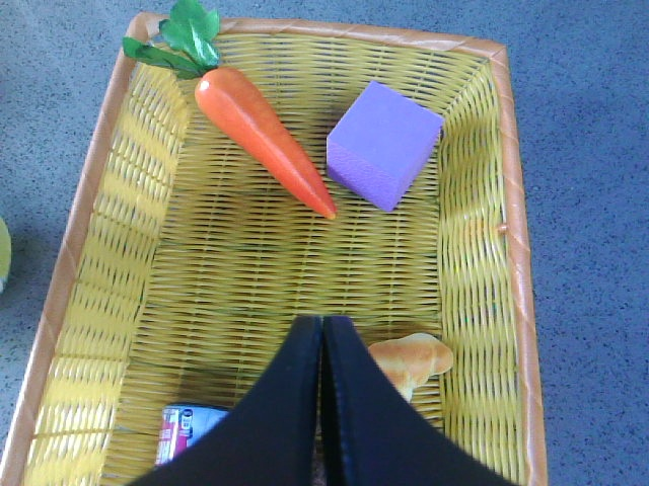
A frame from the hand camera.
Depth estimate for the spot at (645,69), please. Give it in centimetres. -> 46.3
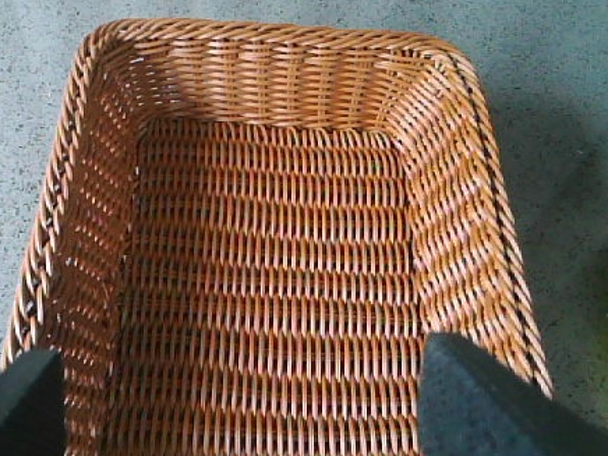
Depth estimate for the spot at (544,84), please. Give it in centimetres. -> 52.7
